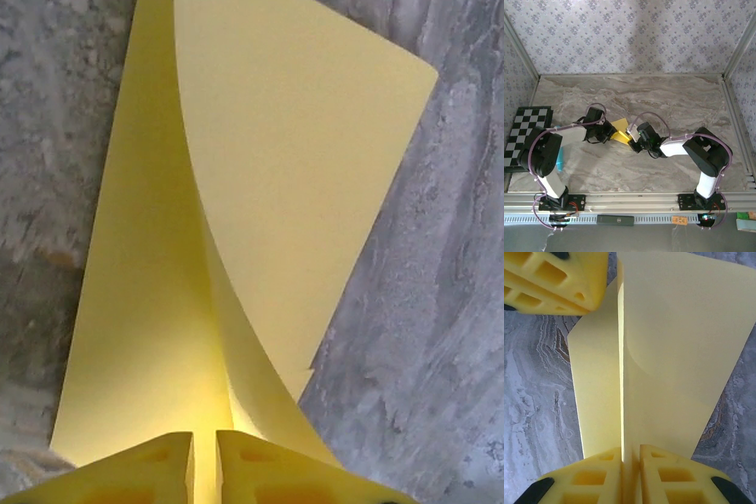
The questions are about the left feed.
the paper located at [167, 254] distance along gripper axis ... 2.1 cm.
